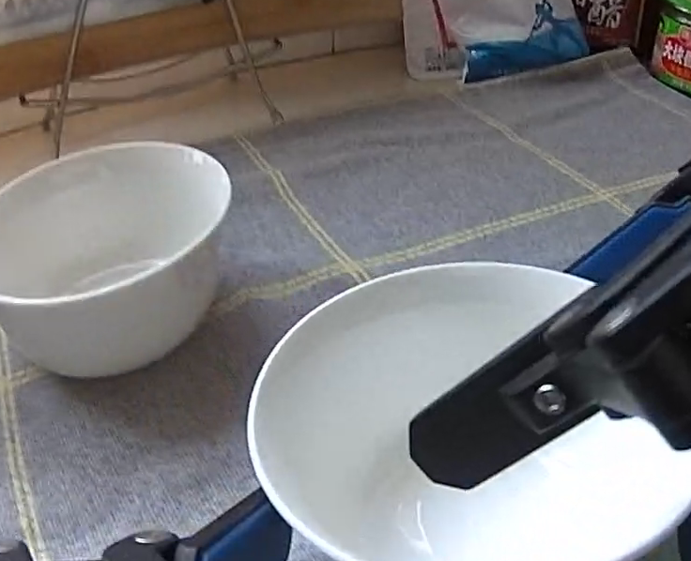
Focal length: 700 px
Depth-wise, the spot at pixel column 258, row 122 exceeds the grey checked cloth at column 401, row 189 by 0.075 m.
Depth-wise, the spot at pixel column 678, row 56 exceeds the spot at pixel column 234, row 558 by 0.356 m.
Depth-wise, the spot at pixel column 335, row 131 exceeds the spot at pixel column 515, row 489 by 0.240 m.
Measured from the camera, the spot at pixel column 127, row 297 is 0.212 m away.
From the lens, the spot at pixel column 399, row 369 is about 0.187 m away.
